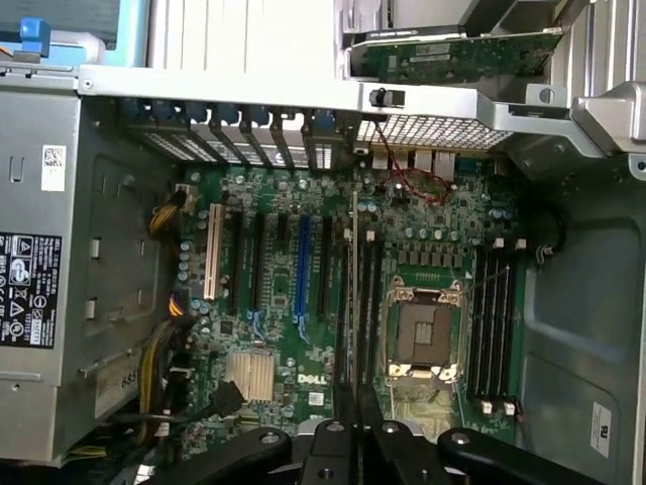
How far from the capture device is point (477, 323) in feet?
1.205

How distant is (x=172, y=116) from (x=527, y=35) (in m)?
0.265

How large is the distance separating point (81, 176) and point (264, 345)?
8.34 inches

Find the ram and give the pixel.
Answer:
[354, 293]

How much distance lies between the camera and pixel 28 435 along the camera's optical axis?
0.224 metres

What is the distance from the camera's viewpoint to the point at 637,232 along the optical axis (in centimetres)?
23.9

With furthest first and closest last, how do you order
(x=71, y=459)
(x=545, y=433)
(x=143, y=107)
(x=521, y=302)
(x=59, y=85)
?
(x=521, y=302) → (x=545, y=433) → (x=71, y=459) → (x=143, y=107) → (x=59, y=85)

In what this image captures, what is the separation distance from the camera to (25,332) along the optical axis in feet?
0.730

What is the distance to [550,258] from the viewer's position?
0.339 m

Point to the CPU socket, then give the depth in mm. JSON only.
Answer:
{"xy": [419, 332], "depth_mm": 368}

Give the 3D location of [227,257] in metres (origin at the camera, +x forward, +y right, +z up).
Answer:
(0.370, -0.088, -0.009)

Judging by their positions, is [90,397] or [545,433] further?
[545,433]

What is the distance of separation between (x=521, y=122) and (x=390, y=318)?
0.663 ft

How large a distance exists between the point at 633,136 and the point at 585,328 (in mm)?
138

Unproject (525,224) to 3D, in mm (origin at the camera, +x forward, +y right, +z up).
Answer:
(369, 190, 21)

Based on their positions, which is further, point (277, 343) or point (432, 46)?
point (277, 343)

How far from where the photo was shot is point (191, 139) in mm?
286

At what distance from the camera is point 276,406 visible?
1.210 ft

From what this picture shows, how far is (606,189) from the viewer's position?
26.5 cm
